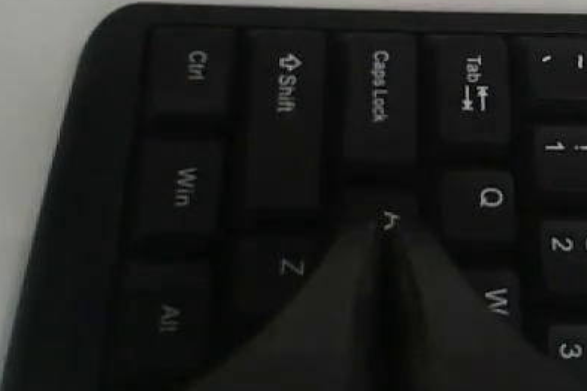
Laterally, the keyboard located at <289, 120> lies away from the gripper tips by 0.018 m to the left.
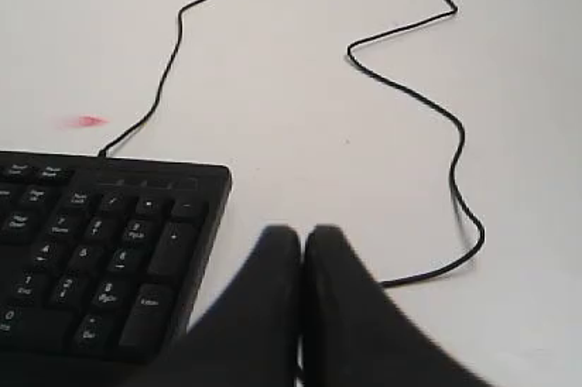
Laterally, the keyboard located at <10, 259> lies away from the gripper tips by 0.134 m to the left.
